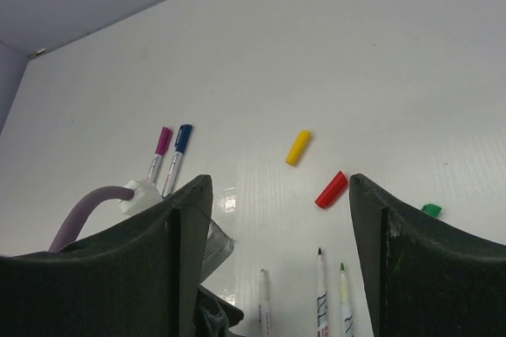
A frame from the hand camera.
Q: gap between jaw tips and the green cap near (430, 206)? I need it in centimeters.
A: 20.1cm
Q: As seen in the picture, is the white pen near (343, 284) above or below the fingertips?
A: below
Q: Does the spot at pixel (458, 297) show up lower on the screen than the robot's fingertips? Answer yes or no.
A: yes
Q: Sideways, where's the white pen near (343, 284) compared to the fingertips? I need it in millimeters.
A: right by 56mm
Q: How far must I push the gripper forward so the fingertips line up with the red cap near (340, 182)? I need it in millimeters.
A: 104mm
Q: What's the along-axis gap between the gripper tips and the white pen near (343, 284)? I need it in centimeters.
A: 1.3cm
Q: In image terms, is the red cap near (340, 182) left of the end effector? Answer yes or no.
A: no
